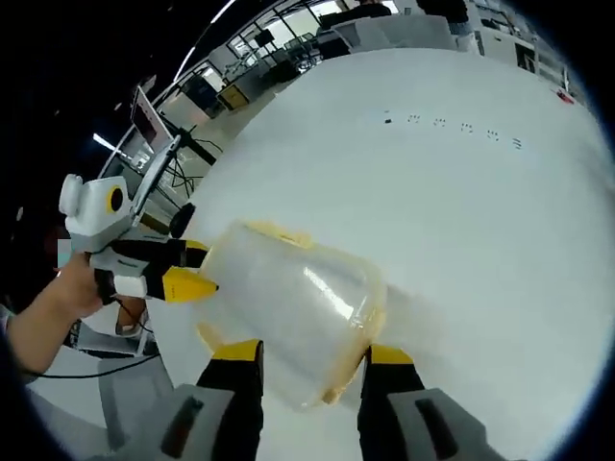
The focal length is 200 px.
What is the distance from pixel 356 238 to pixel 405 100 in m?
0.274

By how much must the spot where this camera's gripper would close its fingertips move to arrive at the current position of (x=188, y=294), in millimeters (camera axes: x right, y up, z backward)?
(-105, 17, -9)

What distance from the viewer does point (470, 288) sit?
0.126m

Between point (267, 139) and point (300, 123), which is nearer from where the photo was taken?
point (300, 123)

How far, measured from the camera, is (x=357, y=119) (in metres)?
0.285

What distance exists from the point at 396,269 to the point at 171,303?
1.382ft

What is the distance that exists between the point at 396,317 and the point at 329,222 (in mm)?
125

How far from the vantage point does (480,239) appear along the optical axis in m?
0.134

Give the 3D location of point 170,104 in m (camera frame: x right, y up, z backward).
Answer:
(-3.136, 3.213, -2.949)

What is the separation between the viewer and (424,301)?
144 mm

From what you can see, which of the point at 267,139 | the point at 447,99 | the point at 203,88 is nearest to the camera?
the point at 447,99

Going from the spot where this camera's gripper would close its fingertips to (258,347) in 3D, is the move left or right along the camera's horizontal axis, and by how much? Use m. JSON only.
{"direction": "left", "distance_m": 0.038}

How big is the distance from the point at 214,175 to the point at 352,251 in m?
0.457

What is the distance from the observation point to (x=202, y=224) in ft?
1.295

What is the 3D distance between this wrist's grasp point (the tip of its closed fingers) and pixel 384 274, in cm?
7.8

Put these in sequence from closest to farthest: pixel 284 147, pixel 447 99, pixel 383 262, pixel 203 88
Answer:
pixel 383 262 < pixel 447 99 < pixel 284 147 < pixel 203 88

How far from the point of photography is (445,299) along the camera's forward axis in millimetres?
135

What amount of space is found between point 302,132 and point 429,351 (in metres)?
0.394

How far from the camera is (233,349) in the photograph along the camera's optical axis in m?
0.089

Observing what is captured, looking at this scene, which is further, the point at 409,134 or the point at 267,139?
the point at 267,139

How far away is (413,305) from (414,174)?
141mm

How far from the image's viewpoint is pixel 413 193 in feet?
0.613

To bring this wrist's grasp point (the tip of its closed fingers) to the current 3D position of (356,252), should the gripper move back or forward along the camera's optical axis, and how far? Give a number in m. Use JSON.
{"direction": "forward", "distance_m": 0.067}

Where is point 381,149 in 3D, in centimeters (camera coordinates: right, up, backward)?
(9.6, 12.6, -23.3)

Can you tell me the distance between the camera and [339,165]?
0.844 ft

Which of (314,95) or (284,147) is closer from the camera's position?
(284,147)

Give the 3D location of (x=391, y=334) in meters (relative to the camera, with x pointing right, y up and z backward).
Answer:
(0.069, -0.074, -0.147)
